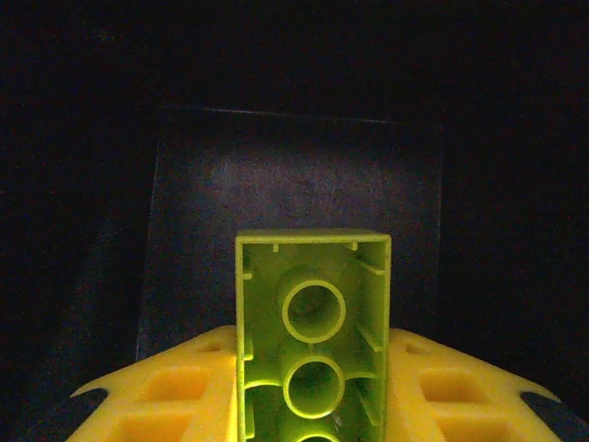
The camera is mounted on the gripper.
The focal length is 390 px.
The lime green lego sits 0.5 inches from the gripper's fingertips.
